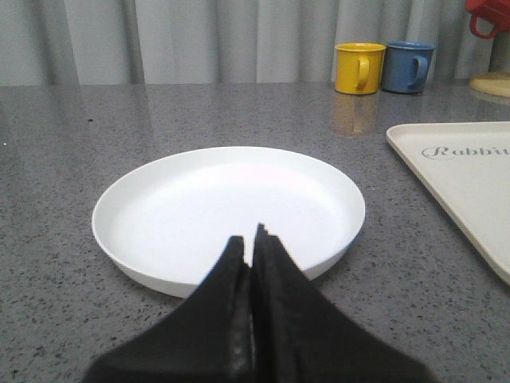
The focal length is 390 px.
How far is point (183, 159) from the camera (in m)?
0.349
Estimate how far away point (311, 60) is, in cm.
69.2
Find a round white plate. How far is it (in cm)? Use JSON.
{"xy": [165, 221], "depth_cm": 28.5}
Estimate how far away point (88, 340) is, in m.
0.189
